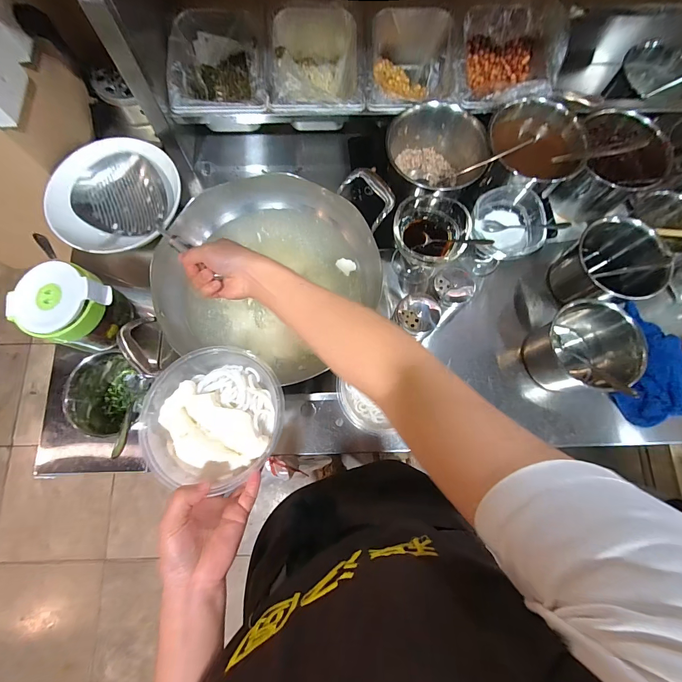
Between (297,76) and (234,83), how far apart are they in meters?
0.172

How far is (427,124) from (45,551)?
1.695 meters

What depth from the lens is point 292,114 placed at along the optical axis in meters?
0.585

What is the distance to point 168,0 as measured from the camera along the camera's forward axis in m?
0.584

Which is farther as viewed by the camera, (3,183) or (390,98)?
(3,183)

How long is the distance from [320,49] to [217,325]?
553 mm

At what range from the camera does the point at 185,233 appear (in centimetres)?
53.5

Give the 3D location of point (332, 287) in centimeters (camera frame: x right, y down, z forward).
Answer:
(-1.7, -9.7, 62.5)

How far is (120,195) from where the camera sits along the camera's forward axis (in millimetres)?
604

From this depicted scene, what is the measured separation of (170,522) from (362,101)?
25.87 inches

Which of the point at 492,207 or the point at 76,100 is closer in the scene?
the point at 492,207

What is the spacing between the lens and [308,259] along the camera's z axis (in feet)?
2.076

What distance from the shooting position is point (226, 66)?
650mm

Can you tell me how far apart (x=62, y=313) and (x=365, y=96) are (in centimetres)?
57.5

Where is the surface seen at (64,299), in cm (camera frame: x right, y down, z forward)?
(-38.6, -5.7, 46.9)

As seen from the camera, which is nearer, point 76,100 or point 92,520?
point 76,100

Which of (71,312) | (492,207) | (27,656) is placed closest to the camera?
(71,312)

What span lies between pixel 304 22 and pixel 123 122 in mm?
408

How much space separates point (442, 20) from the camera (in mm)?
586

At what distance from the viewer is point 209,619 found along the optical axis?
0.288 meters

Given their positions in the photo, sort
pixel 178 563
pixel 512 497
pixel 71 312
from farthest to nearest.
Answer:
pixel 71 312, pixel 178 563, pixel 512 497

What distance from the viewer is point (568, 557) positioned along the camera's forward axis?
5.95 inches

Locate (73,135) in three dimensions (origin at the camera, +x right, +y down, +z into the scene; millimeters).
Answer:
(-512, -390, 649)
